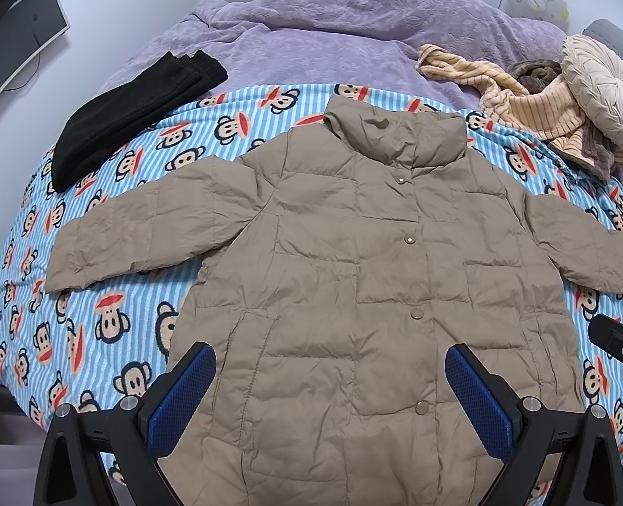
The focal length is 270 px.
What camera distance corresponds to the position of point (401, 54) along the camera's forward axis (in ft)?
1.94

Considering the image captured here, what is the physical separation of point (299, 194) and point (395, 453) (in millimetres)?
335

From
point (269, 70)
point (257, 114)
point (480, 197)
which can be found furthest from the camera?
point (269, 70)

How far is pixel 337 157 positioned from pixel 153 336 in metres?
0.36

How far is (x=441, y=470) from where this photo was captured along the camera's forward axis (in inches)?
7.44

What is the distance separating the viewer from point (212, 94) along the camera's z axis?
1.747 ft

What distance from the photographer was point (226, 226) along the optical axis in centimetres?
34.3

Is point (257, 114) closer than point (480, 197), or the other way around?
point (480, 197)

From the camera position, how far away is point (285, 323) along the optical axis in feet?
0.93

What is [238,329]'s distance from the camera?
28.3 cm

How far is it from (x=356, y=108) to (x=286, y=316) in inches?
13.12

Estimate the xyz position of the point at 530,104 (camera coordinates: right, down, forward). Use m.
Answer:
(0.503, -0.362, 0.417)

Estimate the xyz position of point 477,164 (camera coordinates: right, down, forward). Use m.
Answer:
(0.274, -0.152, 0.379)

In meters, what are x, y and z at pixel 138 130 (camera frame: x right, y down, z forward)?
(-0.384, -0.272, 0.473)

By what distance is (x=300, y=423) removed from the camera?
228mm

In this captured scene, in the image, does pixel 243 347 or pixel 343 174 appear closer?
pixel 243 347

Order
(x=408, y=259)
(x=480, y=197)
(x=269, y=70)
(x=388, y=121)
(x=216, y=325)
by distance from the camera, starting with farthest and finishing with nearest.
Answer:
(x=269, y=70) > (x=388, y=121) > (x=480, y=197) > (x=408, y=259) > (x=216, y=325)

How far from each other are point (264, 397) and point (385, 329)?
0.464ft

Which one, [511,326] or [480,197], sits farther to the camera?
[480,197]

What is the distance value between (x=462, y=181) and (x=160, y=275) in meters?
0.48

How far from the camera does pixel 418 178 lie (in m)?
0.39

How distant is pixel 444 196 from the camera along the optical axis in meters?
0.38

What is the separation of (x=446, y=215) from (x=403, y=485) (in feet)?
1.15
